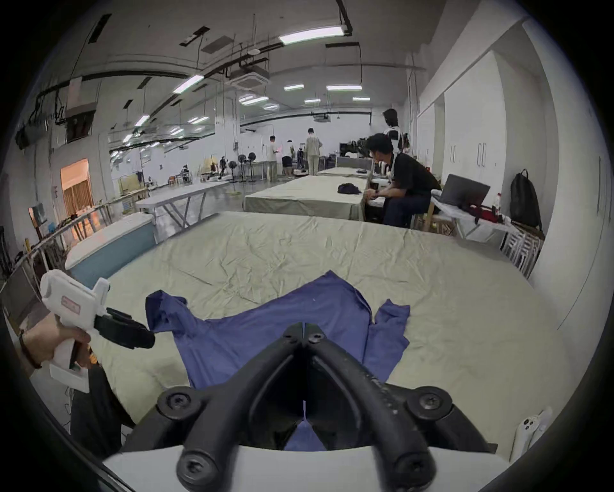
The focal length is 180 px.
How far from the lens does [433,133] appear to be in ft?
8.798

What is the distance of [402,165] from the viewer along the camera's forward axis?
126.9 cm

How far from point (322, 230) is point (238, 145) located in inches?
305.25

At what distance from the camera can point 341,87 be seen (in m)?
4.420

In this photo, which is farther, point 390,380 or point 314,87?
point 314,87

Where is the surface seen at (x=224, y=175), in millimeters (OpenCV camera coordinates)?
(-3424, -2941, 6664)

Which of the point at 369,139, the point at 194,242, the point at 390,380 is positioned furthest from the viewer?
the point at 369,139

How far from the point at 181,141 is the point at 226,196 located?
5.171 meters

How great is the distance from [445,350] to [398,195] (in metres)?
1.349

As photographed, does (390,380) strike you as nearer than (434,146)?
Yes

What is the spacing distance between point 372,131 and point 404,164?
6543 mm

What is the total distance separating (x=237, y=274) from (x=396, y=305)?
1.683 ft

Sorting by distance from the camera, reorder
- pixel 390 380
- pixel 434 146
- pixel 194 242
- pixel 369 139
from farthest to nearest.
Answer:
pixel 434 146 → pixel 369 139 → pixel 194 242 → pixel 390 380

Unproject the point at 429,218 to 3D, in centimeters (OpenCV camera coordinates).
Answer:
(101.4, -23.0, 128.9)

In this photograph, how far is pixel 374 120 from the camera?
19.373ft

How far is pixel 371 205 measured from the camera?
2181 mm

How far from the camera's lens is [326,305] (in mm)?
473

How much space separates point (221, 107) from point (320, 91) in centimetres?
432.2

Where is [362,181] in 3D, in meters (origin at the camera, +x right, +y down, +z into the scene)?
(0.860, -1.018, 2.666)

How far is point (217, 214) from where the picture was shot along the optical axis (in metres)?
1.203

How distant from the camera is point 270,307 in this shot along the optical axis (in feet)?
1.519

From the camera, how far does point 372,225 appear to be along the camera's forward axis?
960 millimetres

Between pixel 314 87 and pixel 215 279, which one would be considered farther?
pixel 314 87
